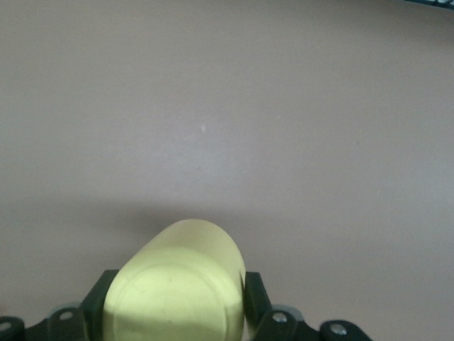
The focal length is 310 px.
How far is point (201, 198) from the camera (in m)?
0.376
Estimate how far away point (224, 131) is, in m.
0.380
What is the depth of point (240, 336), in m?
0.123
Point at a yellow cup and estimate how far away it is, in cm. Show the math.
Position in the image: (173, 307)
Edges: (108, 291), (242, 291)
Size in the image = 242 - 108 = 134 px
Real size: about 5.5 cm
Distance = focal length * real size / size in the image = 310 * 5.5 / 134 = 12.7 cm
